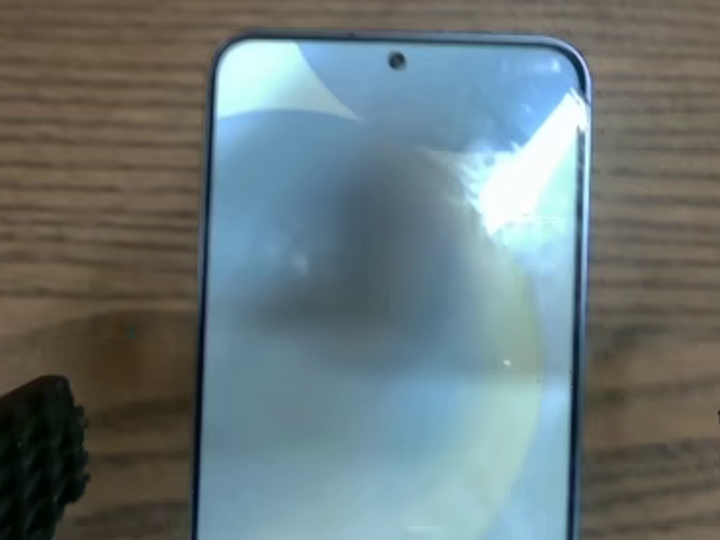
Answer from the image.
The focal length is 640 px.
fingertip offset to the phone near column 392, row 261 (inches; count right and down and forward as positive): +0.1, -0.2, +1.3
